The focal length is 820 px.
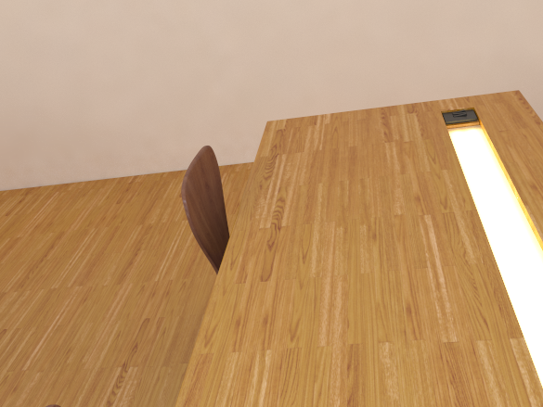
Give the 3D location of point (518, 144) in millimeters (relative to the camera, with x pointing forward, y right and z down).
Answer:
(2063, 603, -147)

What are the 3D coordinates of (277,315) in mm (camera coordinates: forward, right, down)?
(1447, 9, 195)

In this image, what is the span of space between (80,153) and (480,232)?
296cm

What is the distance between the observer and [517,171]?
1897 millimetres

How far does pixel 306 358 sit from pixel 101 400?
48.4 inches

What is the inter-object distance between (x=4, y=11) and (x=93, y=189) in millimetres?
992

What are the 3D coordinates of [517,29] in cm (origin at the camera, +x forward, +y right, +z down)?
(380, 111, -79)

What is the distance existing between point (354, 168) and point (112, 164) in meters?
2.39

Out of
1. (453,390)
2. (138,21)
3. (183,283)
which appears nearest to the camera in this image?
(453,390)

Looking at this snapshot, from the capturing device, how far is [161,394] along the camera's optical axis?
235cm

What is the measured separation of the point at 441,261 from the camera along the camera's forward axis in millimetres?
1547

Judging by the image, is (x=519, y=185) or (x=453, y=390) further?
(x=519, y=185)

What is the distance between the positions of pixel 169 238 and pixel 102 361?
0.90m

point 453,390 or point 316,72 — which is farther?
point 316,72

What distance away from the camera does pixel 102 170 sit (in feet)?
13.9

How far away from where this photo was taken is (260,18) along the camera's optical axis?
12.7 feet

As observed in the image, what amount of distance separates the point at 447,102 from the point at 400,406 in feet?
4.86

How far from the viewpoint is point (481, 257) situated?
1.54 m

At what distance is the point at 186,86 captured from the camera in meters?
4.04

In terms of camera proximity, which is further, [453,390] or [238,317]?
[238,317]

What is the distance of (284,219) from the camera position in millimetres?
1840

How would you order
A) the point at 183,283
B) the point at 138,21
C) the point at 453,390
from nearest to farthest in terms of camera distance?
the point at 453,390, the point at 183,283, the point at 138,21

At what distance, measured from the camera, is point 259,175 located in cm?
213
